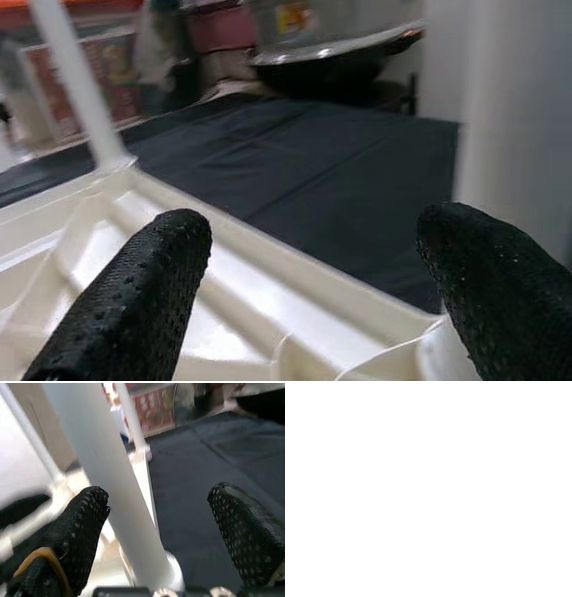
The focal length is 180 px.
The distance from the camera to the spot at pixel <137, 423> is 59 centimeters.
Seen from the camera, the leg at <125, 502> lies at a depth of 12 centimeters.
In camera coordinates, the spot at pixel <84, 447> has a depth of 11 centimeters.
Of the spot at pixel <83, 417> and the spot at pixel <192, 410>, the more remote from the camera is the spot at pixel <192, 410>.
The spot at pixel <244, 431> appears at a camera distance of 56 centimeters.
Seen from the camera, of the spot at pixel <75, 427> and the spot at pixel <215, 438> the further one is the spot at pixel <215, 438>.
